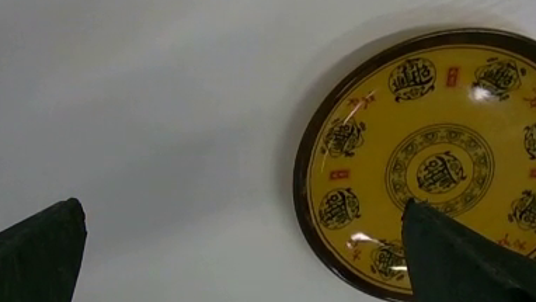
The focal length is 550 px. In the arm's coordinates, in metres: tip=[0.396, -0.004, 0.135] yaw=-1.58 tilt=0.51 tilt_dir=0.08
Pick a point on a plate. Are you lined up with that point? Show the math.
Plate: pixel (474, 124)
Going straight down, the gripper lands at: (263, 90)
Error right in the image ≈ 0.103 m
Error up in the image ≈ -0.016 m
Image right, in the arm's axes = (cos(yaw), sin(yaw)) = (cos(-1.58), sin(-1.58)) = (-0.009, -1.000)
Image up, in the arm's axes = (-sin(yaw), cos(yaw)) = (1.000, -0.009)
Move = error right × image right + error up × image up = 0.103 × (-0.009, -1.000) + (-0.016) × (1.000, -0.009) = (-0.017, -0.103) m
Goal = tip + move = (0.396, -0.004) + (-0.017, -0.103) = (0.379, -0.107) m
Length of the move = √((-0.017)² + (-0.103)²) = 0.104 m
Lined up (within 0.02 m)? 0.104 ≥ 0.02, so no
